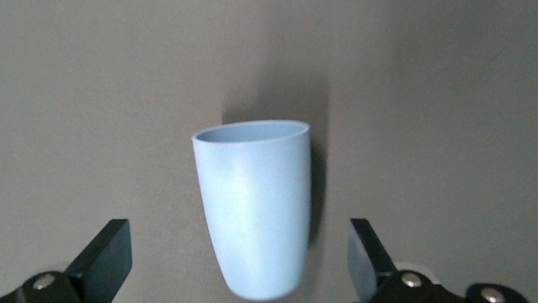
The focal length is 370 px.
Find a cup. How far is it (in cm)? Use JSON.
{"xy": [252, 164], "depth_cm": 21.2}
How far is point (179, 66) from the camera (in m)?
0.290
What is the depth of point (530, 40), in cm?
26.6
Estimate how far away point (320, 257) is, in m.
0.279
